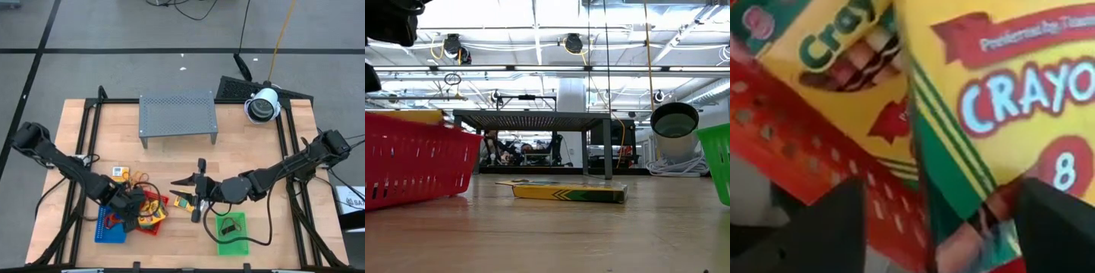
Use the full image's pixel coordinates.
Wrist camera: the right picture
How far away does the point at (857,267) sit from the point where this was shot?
~0.093 m
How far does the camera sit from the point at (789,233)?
~0.077 m
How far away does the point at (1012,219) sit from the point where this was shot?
~0.110 m
